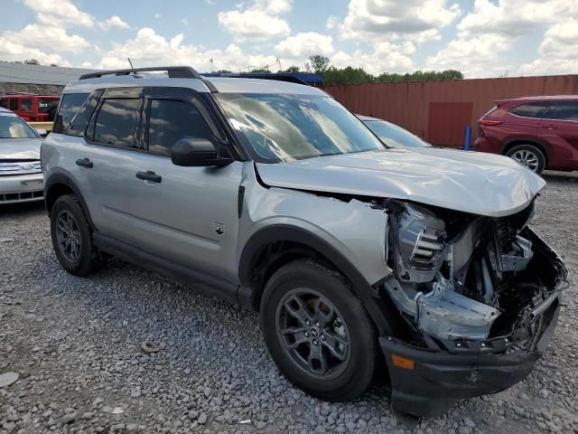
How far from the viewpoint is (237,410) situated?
262 centimetres

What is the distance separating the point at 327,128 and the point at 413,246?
5.20 feet

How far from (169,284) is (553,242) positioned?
14.8ft

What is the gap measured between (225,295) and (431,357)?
1408 millimetres

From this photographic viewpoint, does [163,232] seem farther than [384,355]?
Yes

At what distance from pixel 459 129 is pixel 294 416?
15471 millimetres

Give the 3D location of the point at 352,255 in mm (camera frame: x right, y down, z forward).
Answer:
(313, 189, 2270)

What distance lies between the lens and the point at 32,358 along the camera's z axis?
3.13 m

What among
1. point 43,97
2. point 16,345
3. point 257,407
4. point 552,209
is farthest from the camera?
point 43,97

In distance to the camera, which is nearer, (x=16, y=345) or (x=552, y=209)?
(x=16, y=345)

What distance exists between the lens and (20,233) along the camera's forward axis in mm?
6148

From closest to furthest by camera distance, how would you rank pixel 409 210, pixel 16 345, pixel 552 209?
pixel 409 210 < pixel 16 345 < pixel 552 209

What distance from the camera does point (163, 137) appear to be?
343cm

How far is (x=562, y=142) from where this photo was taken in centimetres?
944

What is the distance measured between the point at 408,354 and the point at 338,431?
0.64 meters

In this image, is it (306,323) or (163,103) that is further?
(163,103)

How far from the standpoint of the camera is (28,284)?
442 centimetres

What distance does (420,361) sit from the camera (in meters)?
2.12

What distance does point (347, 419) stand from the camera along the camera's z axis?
2.51 metres

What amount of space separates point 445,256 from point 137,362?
2.11 meters

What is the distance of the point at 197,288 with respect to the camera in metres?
3.23

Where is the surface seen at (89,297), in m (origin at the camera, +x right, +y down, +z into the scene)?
(-1.79, 0.72, 4.14)

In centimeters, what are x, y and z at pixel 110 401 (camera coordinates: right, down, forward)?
(-104, 107, 268)
